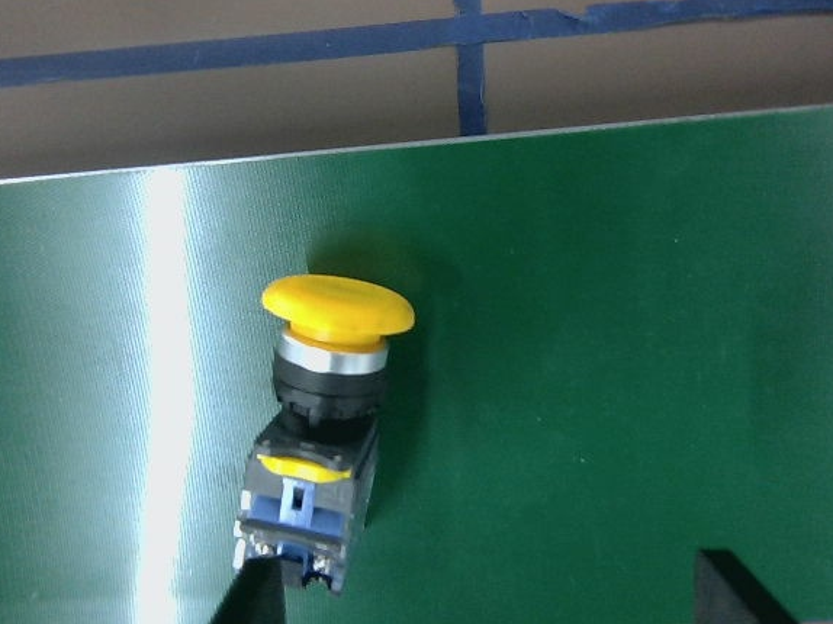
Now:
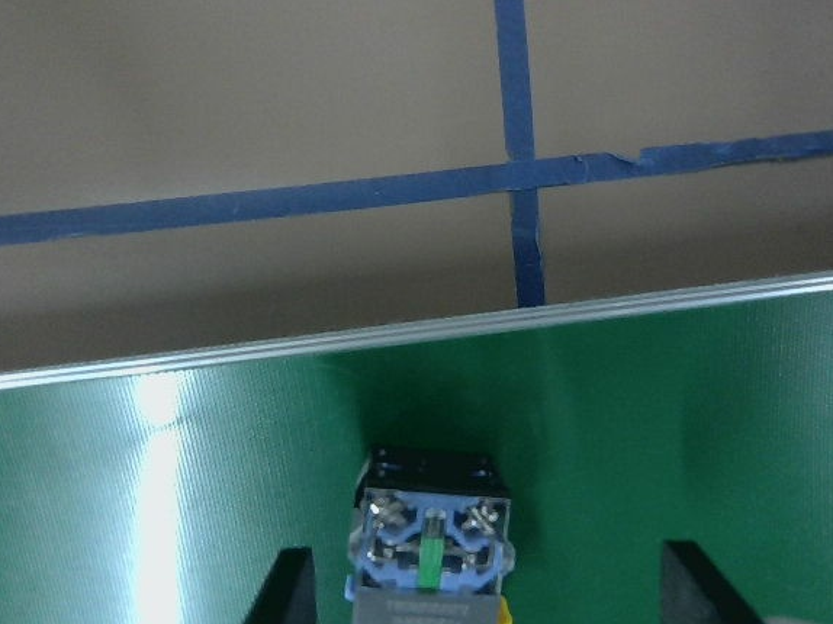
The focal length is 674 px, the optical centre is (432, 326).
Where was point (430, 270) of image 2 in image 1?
[378, 123]
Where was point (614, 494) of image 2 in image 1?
[510, 307]
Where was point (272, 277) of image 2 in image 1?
[230, 126]
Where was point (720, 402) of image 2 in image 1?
[613, 223]
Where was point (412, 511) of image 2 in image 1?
moved
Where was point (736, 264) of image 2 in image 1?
hidden
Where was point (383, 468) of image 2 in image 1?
moved
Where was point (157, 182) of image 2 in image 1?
[125, 30]
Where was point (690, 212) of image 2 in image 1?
[633, 71]
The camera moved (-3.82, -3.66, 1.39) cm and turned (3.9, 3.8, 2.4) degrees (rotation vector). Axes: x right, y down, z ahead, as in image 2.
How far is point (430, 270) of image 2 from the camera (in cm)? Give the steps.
In image 1: (378, 123)
Lens distortion: small
With the camera's turn undone = (378, 123) rotated by (-3.9, -3.8, -2.4) degrees = (327, 174)
Parallax in x = 327 - 430 = -103 px
Pixels from centre = 327 - 432 = -105 px
Depth = (focal length * move right - pixels from centre * move ahead) / parallax = (674 * (-3.82) - (-105) * 1.39) / (-103) = (-2574.68 - (-145.95)) / (-103) = -2428.73 / (-103) = 23.6 cm
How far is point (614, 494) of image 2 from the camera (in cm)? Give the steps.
In image 1: (510, 307)
Lens distortion: small
With the camera's turn undone = (510, 307) rotated by (-3.9, -3.8, -2.4) degrees = (465, 351)
Parallax in x = 465 - 614 = -149 px
Pixels from centre = 465 - 432 = 33 px
Depth = (focal length * move right - pixels from centre * move ahead) / parallax = (674 * (-3.82) - 33 * 1.39) / (-149) = (-2574.68 - 45.87) / (-149) = -2620.55 / (-149) = 17.6 cm
